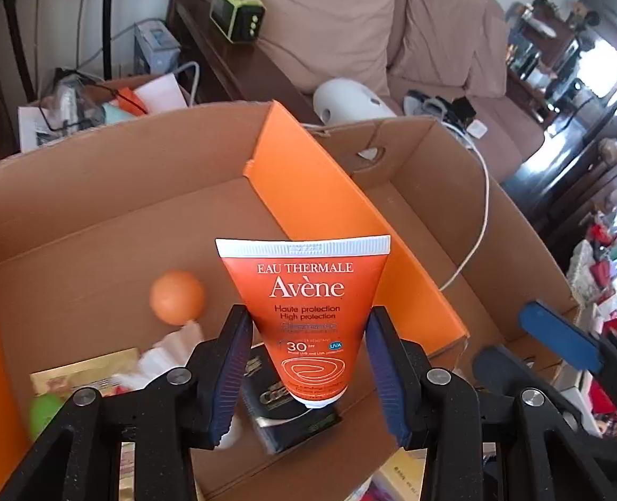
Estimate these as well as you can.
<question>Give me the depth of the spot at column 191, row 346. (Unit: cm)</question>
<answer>Depth: 17.5 cm.</answer>
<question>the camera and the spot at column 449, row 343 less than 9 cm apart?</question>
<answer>No</answer>
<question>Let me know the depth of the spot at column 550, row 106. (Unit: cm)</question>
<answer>The depth is 151.7 cm.</answer>
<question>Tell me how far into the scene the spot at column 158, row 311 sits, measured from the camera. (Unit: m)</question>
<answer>The depth is 0.204 m.</answer>
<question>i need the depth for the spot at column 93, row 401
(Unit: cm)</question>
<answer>Roughly 6.4 cm from the viewpoint.</answer>
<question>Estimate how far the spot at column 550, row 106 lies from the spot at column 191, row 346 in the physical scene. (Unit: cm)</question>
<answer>That's roughly 230.6 cm.</answer>
